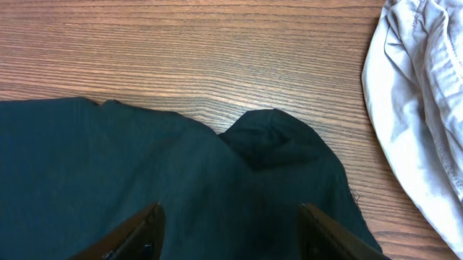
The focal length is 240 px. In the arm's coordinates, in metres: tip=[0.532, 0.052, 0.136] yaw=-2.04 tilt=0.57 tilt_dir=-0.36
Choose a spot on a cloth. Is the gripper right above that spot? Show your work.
Cloth: pixel (412, 79)
Going straight down, the gripper lands at: (238, 187)
Offset right in the image: about 0.148 m
Offset up in the image: about 0.092 m
Image right, in the arm's axes = (cos(yaw), sin(yaw)) = (cos(-2.04), sin(-2.04)) = (-0.452, -0.892)
Image up, in the arm's axes = (-sin(yaw), cos(yaw)) = (0.892, -0.452)
Move = offset right * image right + offset up * image up = 0.148 * (-0.452, -0.892) + 0.092 * (0.892, -0.452) = (0.015, -0.174) m
Goal = tip + move = (0.532, 0.052) + (0.015, -0.174) = (0.547, -0.122) m
Length of the move = sqrt(0.015^2 + (-0.174)^2) = 0.175 m
Lined up (within 0.02 m)? 0.175 >= 0.02, so no
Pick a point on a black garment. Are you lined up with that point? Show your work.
Black garment: pixel (98, 159)
Going straight down, the gripper lands at: (238, 187)
Offset right in the image: about -0.149 m
Offset up in the image: about 0.022 m
Image right, in the arm's axes = (cos(yaw), sin(yaw)) = (cos(-2.04), sin(-2.04)) = (-0.452, -0.892)
Image up, in the arm's axes = (-sin(yaw), cos(yaw)) = (0.892, -0.452)
Move = offset right * image right + offset up * image up = -0.149 * (-0.452, -0.892) + 0.022 * (0.892, -0.452) = (0.087, 0.123) m
Goal = tip + move = (0.532, 0.052) + (0.087, 0.123) = (0.619, 0.175) m
Length of the move = sqrt(0.087^2 + 0.123^2) = 0.151 m
Lined up (within 0.02 m)? 0.151 >= 0.02, so no
